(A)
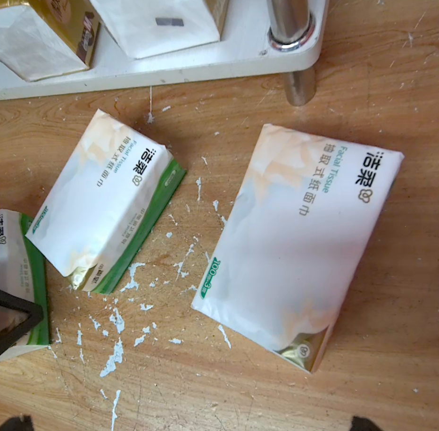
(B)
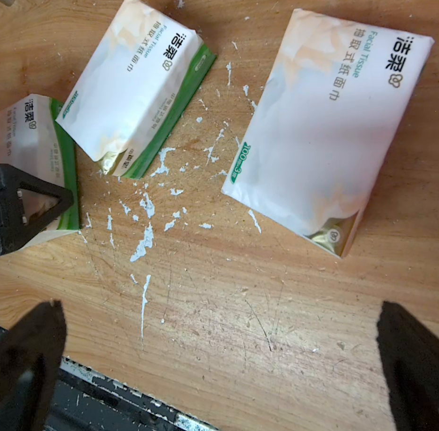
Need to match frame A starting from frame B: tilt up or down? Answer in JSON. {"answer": "up"}
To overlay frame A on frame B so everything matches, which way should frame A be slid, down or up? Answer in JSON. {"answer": "up"}
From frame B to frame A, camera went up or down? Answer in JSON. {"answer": "up"}
